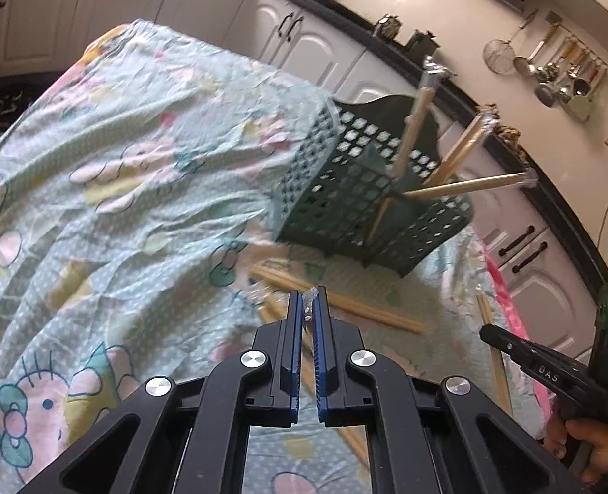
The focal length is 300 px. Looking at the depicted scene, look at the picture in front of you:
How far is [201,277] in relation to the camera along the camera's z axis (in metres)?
0.211

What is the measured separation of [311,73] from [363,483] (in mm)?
1180

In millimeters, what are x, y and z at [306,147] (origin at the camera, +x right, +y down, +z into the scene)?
(3, -89, 263)

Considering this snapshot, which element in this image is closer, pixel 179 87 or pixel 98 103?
pixel 98 103

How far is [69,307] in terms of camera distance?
148mm

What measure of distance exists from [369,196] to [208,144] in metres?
0.187

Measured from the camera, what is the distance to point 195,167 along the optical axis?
275mm

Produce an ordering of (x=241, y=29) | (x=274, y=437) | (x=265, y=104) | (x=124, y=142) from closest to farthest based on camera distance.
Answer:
(x=274, y=437)
(x=124, y=142)
(x=265, y=104)
(x=241, y=29)

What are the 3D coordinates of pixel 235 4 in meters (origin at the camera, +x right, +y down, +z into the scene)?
(-0.346, -1.202, 1.128)

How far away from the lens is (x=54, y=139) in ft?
0.654

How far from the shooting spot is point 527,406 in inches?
12.46

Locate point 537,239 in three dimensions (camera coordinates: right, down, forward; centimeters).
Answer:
(61.7, -0.9, 62.7)

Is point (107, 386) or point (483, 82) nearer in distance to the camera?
point (107, 386)

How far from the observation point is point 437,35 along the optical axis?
3.559 feet

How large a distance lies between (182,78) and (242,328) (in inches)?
14.63

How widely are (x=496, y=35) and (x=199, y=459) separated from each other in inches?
61.56

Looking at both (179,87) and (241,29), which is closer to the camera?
(179,87)

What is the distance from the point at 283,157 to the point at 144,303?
256 millimetres

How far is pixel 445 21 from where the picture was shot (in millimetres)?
1029

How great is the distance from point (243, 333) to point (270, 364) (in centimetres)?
13.3

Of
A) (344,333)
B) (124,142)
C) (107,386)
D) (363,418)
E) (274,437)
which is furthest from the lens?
(124,142)

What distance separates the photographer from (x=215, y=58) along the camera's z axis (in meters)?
0.469

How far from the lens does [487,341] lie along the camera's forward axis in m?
0.248
